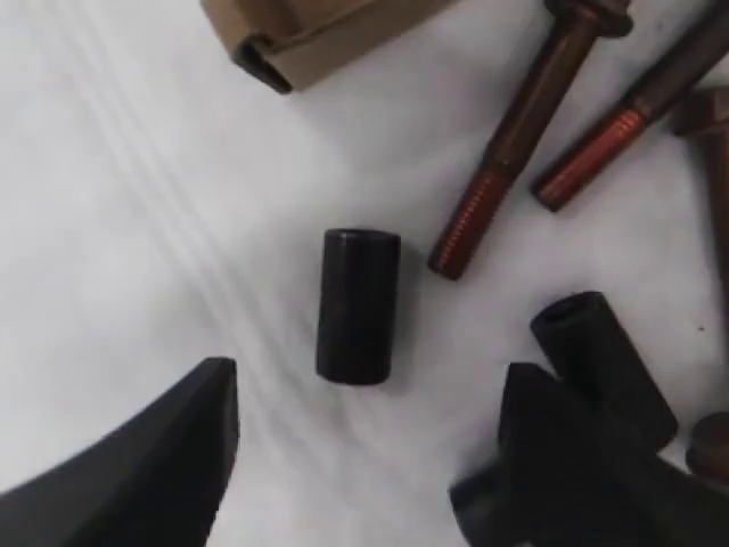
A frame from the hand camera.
measured depth of the spot at pixel 22,80	14.4cm.
cardboard box position in the image	302,46
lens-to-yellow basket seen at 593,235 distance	Not in frame.
black sleeve position in the image	358,305
the spot at pixel 705,449 depth from viewpoint	12.7cm.
